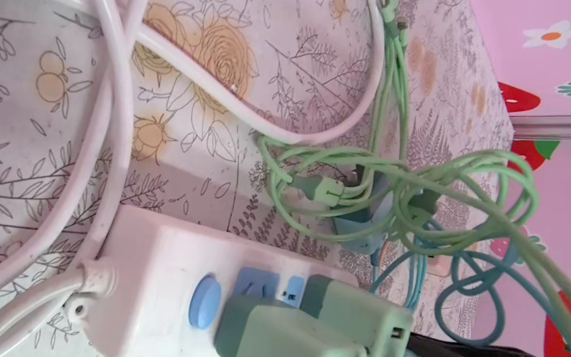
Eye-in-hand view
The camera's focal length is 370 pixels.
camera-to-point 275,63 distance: 21 cm.
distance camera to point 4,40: 10 cm.
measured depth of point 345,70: 28 cm.
